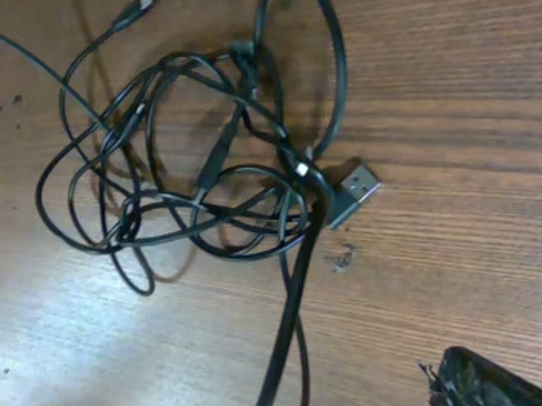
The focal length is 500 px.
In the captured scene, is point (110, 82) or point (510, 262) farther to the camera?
point (110, 82)

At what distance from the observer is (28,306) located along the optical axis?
369 mm

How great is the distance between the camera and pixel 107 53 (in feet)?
0.914

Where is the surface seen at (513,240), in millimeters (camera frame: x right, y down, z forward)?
(95, 15, 214)

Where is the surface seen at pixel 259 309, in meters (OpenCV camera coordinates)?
(-0.007, 0.058, 0.275)

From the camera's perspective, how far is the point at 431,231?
22.6 cm

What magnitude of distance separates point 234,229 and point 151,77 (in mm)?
96

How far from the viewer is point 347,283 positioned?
0.249 metres

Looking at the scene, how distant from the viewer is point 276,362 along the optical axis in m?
0.270

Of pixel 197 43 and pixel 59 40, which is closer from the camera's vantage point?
pixel 197 43

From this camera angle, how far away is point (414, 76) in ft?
0.700

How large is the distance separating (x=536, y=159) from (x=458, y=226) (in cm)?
3.9

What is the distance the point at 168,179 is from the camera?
0.280 m

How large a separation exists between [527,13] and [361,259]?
11.9cm

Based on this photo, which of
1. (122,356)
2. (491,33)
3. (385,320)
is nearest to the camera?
(491,33)

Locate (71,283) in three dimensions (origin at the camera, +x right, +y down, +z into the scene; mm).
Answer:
(-141, 57, 340)

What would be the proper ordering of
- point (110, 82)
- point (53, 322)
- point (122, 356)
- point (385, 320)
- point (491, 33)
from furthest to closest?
1. point (53, 322)
2. point (122, 356)
3. point (110, 82)
4. point (385, 320)
5. point (491, 33)

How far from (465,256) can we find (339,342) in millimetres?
76

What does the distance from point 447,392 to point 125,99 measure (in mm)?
236

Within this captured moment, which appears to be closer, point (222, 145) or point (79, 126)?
point (222, 145)

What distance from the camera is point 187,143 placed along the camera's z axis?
269 mm

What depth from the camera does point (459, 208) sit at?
219 millimetres

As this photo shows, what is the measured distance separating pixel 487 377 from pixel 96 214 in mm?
272
